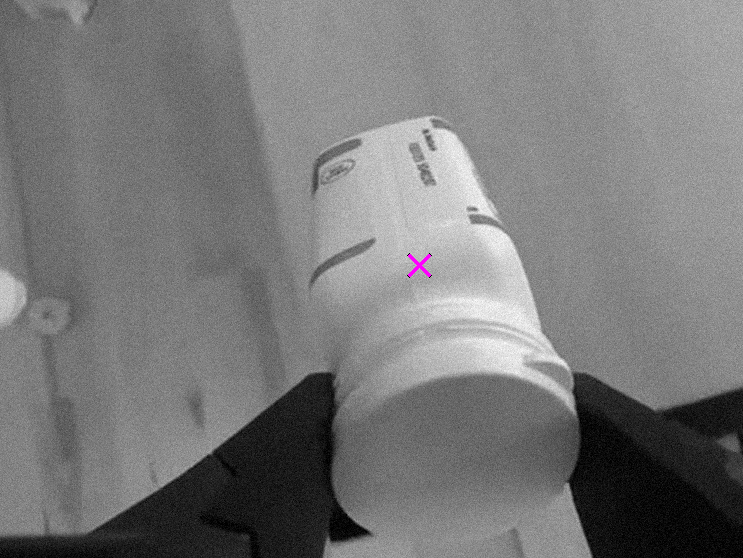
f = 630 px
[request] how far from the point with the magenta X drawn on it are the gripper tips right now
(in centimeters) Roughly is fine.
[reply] 3 centimeters
